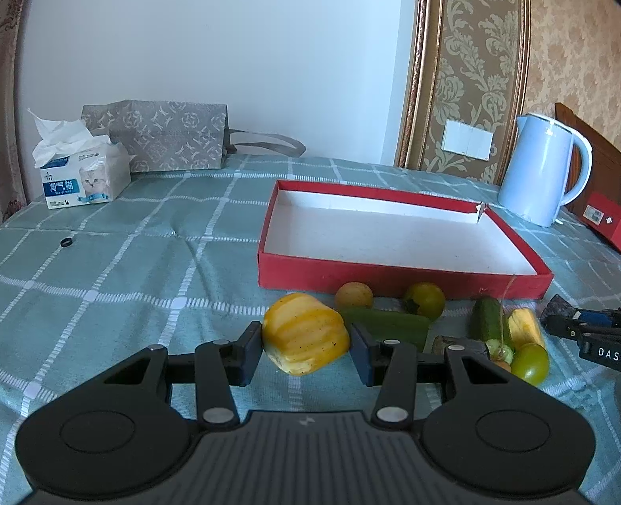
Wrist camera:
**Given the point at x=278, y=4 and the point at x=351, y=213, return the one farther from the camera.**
The point at x=278, y=4

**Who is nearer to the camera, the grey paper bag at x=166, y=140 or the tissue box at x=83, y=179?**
The tissue box

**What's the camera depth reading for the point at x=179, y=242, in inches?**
Around 11.2 in

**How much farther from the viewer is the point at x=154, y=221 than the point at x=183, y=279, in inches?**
Around 3.3 in

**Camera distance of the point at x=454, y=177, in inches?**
Around 26.3 in

